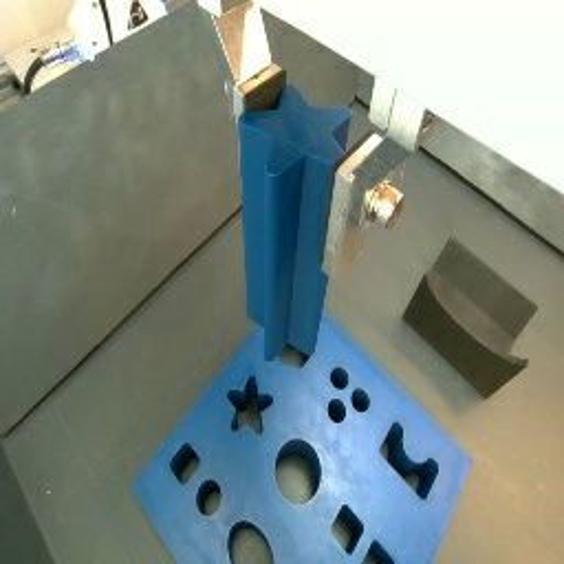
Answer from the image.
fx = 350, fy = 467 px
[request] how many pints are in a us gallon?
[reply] 8 pints
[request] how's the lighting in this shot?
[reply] it's bright, with the top right washed out to white.
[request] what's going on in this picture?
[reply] a gripper is holding a long blue star-shaped piece above a blue board with cutouts of different shapes, with a dark curved block off to the right.
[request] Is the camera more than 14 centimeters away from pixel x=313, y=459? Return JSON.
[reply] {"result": true}
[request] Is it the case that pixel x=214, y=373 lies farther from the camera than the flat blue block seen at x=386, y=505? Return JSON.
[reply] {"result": true}
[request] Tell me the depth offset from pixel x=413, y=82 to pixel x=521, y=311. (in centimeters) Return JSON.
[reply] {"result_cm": 35.2}
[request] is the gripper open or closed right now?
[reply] it's closed around a piece, with a jaw on either side of it.
